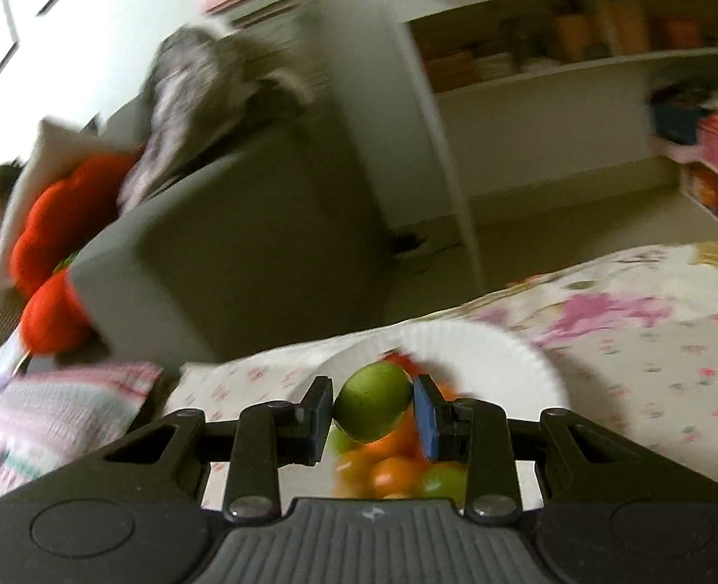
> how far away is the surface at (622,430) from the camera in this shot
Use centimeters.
The camera is 22.5 centimeters from the surface at (622,430).
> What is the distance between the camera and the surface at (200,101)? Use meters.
Around 0.546 meters.
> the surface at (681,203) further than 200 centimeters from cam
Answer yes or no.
No
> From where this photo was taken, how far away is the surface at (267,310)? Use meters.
It's 0.561 meters away.
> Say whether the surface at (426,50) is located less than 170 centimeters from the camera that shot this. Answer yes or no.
Yes
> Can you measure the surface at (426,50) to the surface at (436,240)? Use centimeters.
Just about 55.1 centimeters.
